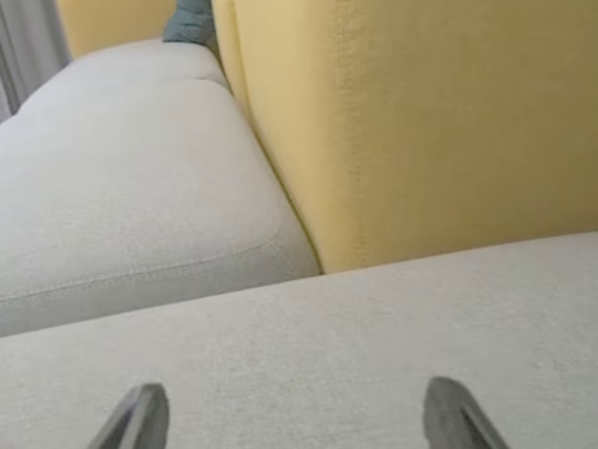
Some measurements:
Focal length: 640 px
the spot at pixel [410, 26] camera depth: 53.9 cm.
the spot at pixel [592, 37] camera range: 55.9 cm.
front-most of the spot at pixel [228, 232], the spot at pixel [574, 135]: The spot at pixel [574, 135].
camera range to the spot at pixel [31, 372]: 38.4 cm.
camera-to-spot at pixel [163, 134] distance: 104.1 cm.
lens-to-spot at pixel [53, 49] distance: 362.4 cm.
Distance (the spot at pixel [163, 134], the spot at pixel [574, 135]): 64.8 cm.
